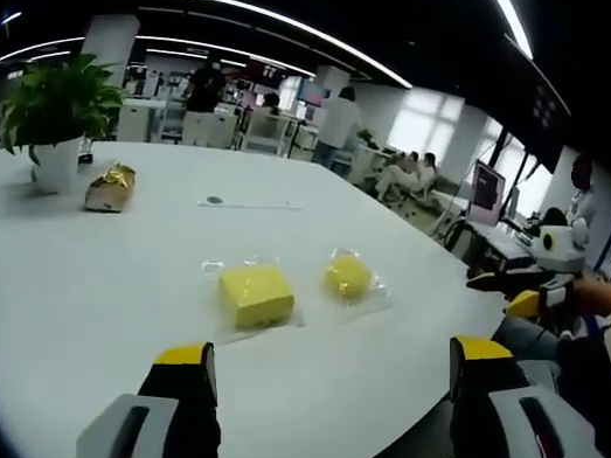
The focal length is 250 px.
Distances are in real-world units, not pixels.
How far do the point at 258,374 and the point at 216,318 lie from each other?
95 millimetres

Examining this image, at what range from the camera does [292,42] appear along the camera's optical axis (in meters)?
4.663

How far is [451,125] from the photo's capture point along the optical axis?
4.166m

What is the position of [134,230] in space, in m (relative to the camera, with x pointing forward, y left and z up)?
(0.388, 0.325, -0.003)

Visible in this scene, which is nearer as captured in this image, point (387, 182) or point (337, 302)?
point (337, 302)

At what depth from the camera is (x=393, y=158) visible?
4335mm

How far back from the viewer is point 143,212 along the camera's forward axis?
1.472ft

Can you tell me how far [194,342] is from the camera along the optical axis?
0.824 ft

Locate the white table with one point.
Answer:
(95,299)

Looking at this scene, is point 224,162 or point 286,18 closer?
point 224,162

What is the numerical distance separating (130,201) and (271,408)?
0.510 meters

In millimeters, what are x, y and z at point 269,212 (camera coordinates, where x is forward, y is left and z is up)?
(630, 93, 43)

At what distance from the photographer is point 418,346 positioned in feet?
1.103

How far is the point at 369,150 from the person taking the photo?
13.874 ft

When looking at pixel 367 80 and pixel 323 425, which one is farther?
pixel 367 80

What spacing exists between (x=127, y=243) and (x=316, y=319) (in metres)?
0.344

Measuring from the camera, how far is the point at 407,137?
5.007 metres

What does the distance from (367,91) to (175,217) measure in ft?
22.015
